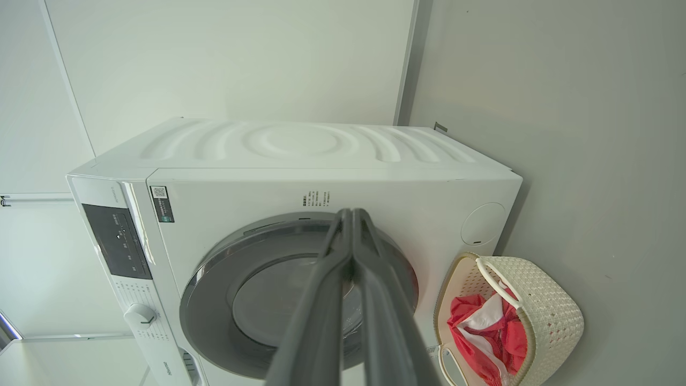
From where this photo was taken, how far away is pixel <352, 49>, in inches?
34.8 inches
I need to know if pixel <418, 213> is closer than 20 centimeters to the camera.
Nope
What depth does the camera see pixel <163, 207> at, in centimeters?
43.0 centimeters
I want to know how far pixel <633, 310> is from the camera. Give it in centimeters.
34.8 centimeters
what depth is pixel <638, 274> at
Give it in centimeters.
33.4 centimeters
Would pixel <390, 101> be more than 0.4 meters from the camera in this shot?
Yep
